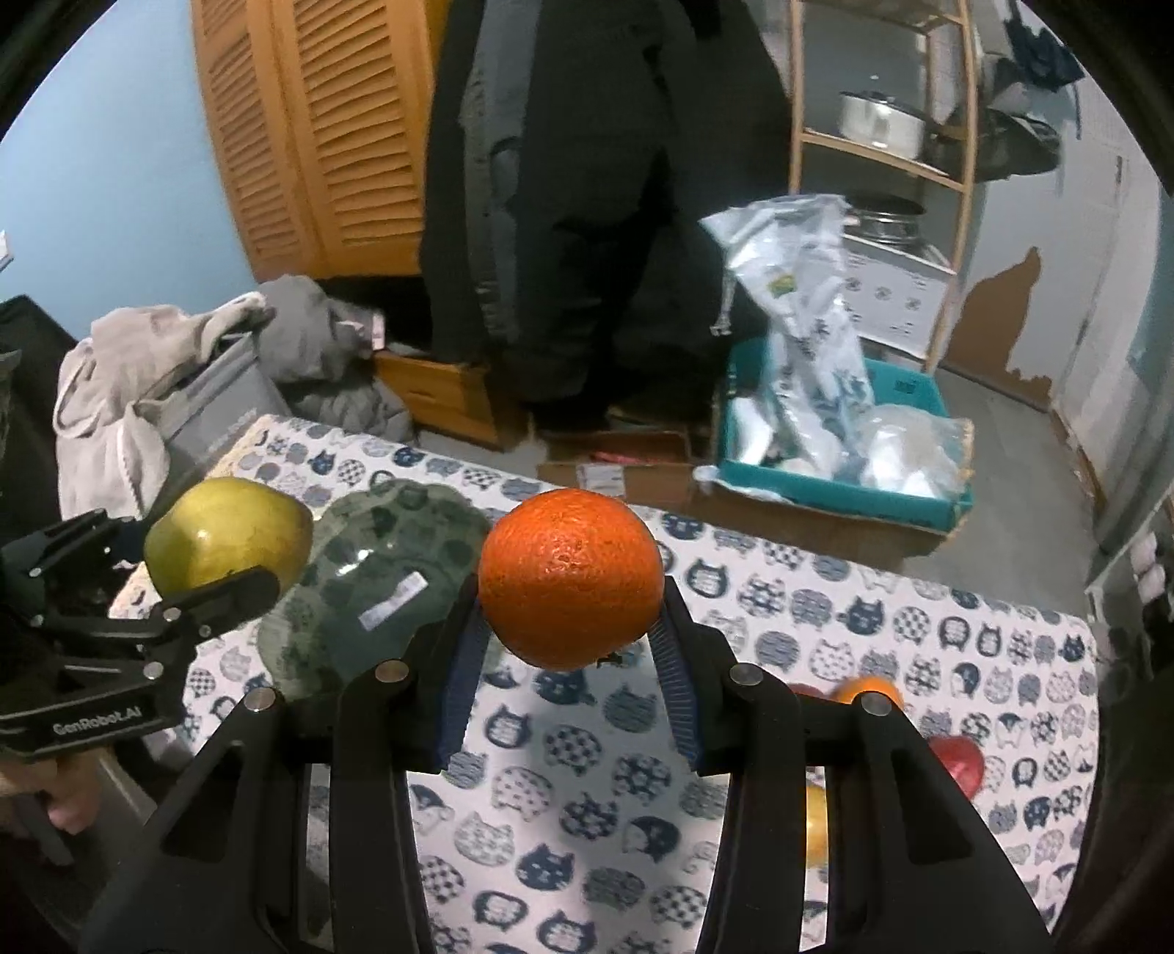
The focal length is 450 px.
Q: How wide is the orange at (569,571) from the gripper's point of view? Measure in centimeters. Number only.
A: 4.2
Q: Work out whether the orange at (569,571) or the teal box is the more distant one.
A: teal box
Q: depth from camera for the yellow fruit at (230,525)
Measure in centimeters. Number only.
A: 13.5
